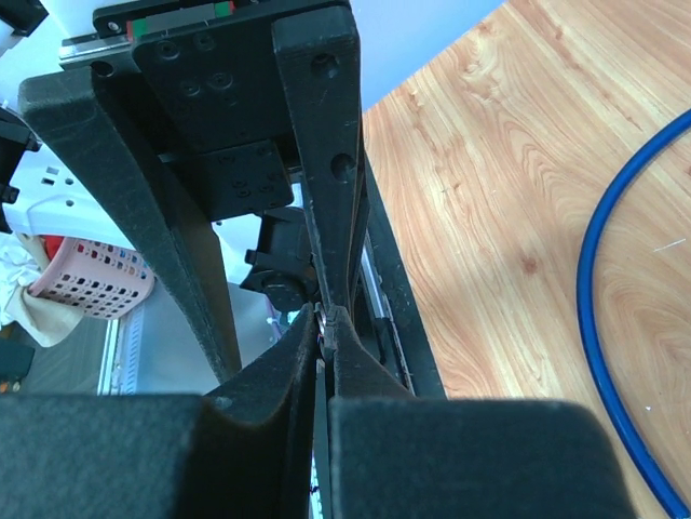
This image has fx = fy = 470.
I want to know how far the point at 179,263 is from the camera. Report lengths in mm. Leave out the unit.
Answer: 153
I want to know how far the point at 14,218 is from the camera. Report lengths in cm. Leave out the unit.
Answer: 35.4
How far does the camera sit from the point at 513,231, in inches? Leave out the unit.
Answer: 17.3
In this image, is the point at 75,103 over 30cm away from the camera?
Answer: No.
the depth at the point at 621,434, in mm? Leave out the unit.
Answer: 314
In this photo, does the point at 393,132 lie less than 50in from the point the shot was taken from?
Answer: Yes.
